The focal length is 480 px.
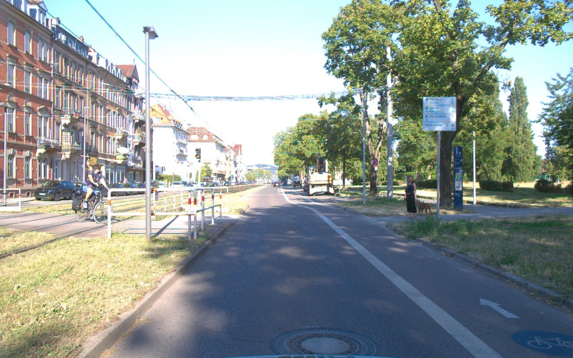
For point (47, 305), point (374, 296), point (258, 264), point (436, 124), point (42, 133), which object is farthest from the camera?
point (42, 133)

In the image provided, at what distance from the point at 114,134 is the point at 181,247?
208 feet

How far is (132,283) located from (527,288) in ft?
18.5

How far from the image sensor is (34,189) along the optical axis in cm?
4571

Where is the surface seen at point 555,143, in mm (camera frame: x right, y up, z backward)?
(15671, 1833, -28587)

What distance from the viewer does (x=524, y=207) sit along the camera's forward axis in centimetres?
2219

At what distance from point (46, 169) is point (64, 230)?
130ft

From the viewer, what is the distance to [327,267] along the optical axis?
8.70 meters

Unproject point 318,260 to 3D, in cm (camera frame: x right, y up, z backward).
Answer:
(54, -158, -941)

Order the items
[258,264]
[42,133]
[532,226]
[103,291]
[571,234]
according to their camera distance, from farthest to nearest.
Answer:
1. [42,133]
2. [532,226]
3. [571,234]
4. [258,264]
5. [103,291]

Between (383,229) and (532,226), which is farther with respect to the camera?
(383,229)

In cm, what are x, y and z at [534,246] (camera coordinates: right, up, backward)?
(514, -141, -1019)

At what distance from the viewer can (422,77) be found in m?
21.4

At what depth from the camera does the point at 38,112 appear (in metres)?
46.7

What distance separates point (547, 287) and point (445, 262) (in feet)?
8.76

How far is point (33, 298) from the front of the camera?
5.38 metres

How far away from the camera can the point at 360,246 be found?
451 inches

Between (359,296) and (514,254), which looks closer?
(359,296)

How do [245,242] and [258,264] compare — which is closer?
[258,264]

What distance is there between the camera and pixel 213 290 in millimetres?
6806

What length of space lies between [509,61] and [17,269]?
730 inches

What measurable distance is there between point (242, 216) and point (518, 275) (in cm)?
1355

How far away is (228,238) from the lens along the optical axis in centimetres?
1257
